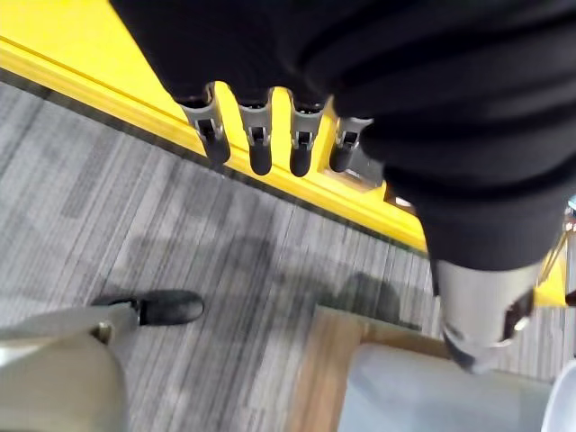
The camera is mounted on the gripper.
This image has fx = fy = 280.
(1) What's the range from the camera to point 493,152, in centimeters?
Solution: 5.1 centimeters.
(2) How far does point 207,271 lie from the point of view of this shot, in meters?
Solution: 0.598 meters.
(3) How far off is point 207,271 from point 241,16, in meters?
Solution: 0.578 meters.
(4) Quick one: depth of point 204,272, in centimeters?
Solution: 59.6 centimeters.
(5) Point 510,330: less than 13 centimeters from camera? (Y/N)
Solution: Y.
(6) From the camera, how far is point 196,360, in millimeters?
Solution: 580 millimeters.
